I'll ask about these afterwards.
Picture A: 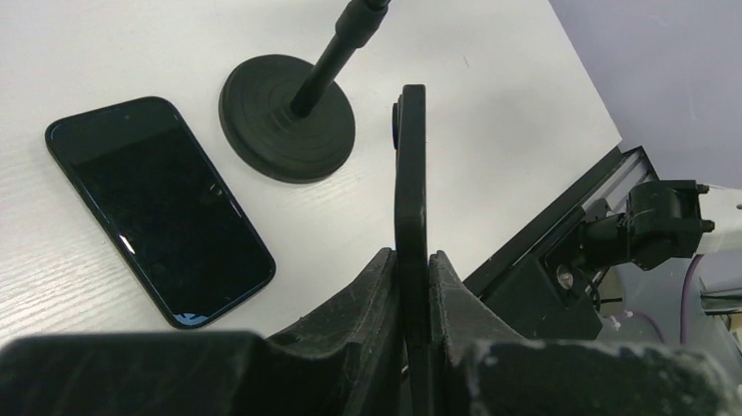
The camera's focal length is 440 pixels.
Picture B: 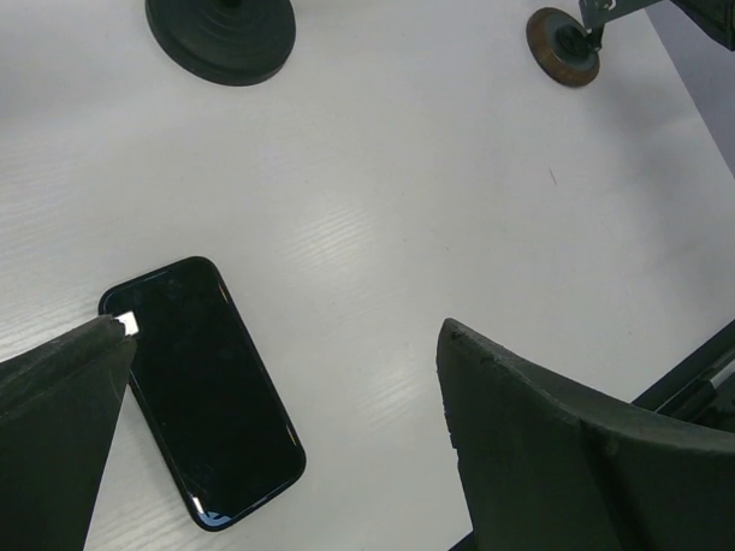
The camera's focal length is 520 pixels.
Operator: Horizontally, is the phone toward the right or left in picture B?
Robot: left
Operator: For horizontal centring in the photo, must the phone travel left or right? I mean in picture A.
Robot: right
